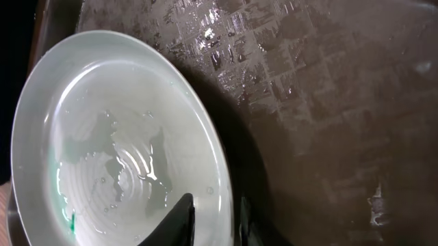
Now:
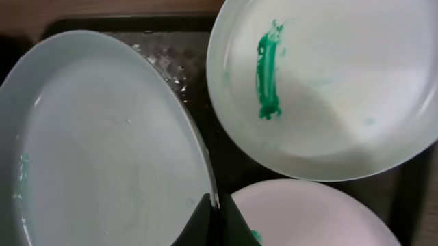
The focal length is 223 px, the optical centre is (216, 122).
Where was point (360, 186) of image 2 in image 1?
out of view
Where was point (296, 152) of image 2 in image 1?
out of view
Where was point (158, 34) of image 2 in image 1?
out of view
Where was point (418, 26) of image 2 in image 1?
out of view
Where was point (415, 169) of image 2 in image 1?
out of view
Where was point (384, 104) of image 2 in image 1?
out of view
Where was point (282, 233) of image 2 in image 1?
out of view
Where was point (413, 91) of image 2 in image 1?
out of view
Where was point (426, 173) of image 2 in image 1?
out of view
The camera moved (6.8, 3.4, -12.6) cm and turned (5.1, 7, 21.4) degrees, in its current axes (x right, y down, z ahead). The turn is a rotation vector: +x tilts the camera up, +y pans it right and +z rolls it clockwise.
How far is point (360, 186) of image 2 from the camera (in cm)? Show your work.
Same point in image 1: out of view, so can't triangulate
Depth by eye ≈ 19.6 cm
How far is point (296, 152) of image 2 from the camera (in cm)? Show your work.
Same point in image 1: out of view, so can't triangulate
Depth by eye ≈ 20.1 cm
